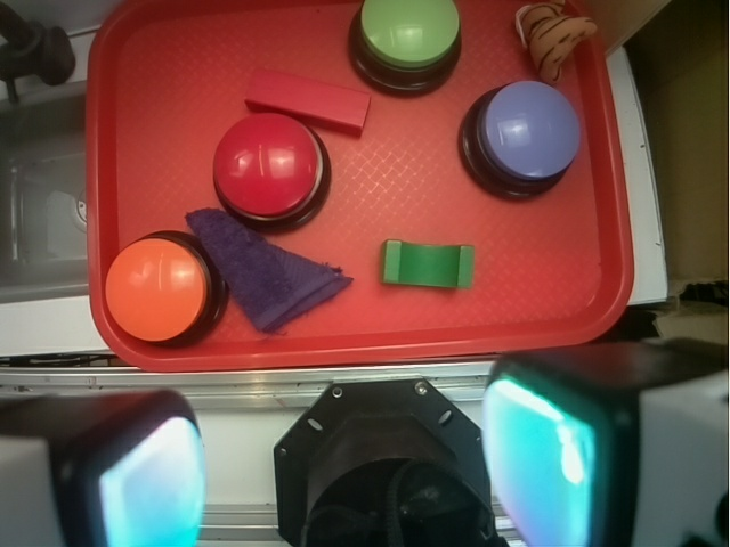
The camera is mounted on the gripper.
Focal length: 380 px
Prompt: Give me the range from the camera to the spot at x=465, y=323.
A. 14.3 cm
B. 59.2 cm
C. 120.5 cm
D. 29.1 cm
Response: D. 29.1 cm

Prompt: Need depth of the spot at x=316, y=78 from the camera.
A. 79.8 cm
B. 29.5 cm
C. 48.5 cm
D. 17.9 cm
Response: B. 29.5 cm

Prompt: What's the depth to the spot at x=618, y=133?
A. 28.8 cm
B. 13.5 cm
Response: A. 28.8 cm

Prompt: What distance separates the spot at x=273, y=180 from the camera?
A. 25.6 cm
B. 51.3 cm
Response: A. 25.6 cm

